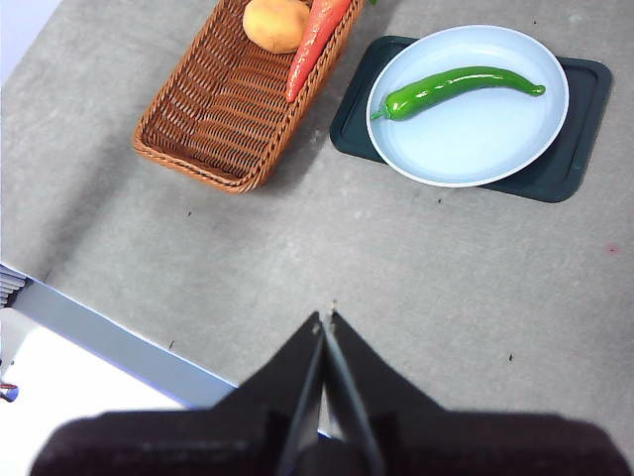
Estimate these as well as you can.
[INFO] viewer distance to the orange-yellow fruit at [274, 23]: 53.3 cm
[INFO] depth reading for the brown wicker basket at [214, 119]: 57.9 cm
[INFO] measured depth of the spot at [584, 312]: 39.0 cm
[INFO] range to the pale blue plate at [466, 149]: 46.9 cm
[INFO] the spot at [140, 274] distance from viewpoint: 54.4 cm
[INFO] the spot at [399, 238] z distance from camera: 46.4 cm
